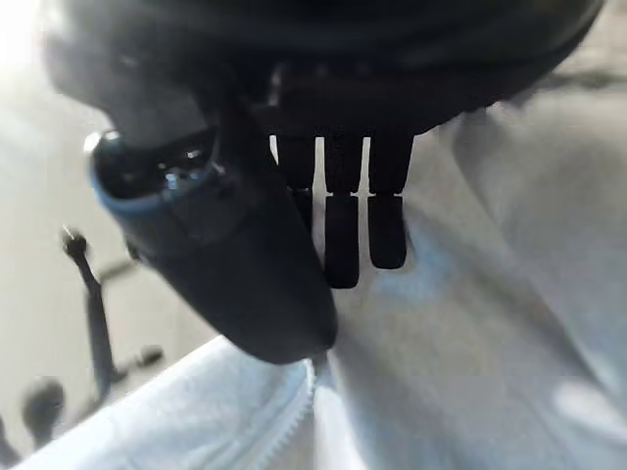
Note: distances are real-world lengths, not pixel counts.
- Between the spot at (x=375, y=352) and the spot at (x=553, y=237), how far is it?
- About 7.9 centimetres.
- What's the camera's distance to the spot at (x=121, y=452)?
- About 12.2 centimetres.
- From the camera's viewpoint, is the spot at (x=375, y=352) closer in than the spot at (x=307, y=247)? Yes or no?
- No.
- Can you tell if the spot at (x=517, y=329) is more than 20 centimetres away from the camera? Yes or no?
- No.
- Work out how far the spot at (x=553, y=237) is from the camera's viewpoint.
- About 11.0 centimetres.
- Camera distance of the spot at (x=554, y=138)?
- About 11.2 centimetres.
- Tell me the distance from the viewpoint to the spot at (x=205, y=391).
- About 11.4 centimetres.
